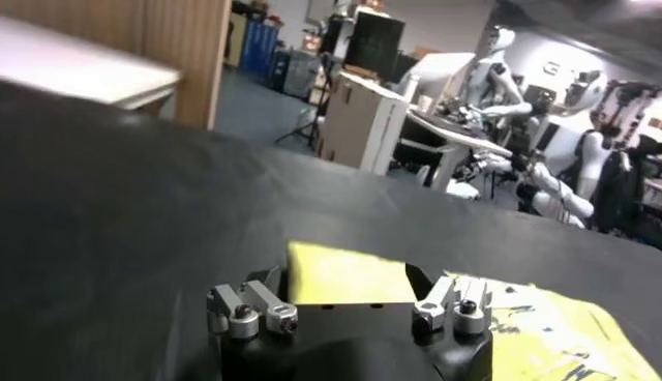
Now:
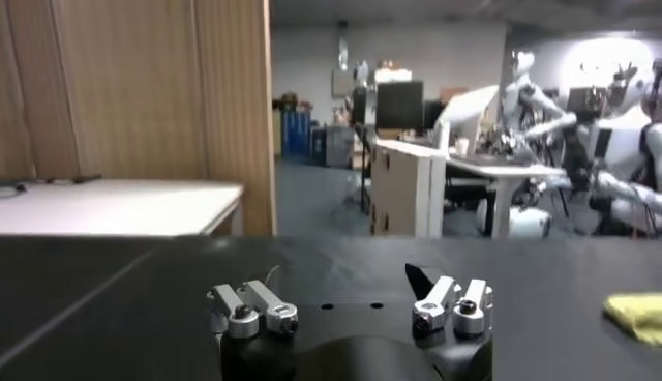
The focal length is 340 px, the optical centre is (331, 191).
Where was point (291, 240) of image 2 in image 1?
[221, 136]
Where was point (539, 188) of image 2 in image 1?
[479, 165]
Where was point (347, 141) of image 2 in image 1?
[310, 70]
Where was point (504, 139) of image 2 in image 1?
[462, 110]
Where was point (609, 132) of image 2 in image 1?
[557, 127]
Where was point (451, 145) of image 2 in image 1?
[413, 101]
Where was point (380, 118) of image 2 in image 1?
[350, 53]
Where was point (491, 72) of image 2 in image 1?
[467, 45]
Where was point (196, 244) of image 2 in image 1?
[97, 113]
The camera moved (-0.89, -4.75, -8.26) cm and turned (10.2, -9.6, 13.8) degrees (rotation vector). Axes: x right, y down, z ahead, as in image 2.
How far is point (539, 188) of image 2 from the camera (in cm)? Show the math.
In image 1: (479, 165)
Lens distortion: small
With the camera's turn undone = (479, 165) rotated by (-10.2, 9.6, -13.8) degrees = (547, 181)
Shift in x = 547 − 539 = 8 px, too small to triangulate
Estimated depth ≈ 215.0 cm
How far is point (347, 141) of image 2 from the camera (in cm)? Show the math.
In image 1: (310, 70)
Lens distortion: small
With the camera's turn undone = (310, 70) rotated by (-10.2, 9.6, -13.8) degrees = (346, 136)
Shift in y = 136 − 141 = -5 px, too small to triangulate
Estimated depth ≈ 645.6 cm
